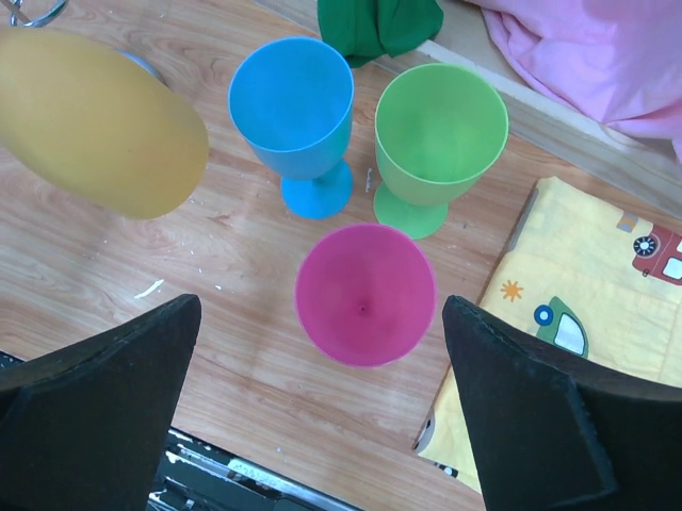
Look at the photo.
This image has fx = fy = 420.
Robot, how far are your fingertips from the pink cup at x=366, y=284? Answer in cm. 17.5 centimetres
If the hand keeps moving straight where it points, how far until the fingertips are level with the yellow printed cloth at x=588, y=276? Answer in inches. 5.9 inches
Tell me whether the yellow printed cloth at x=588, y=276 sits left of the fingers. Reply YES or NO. NO
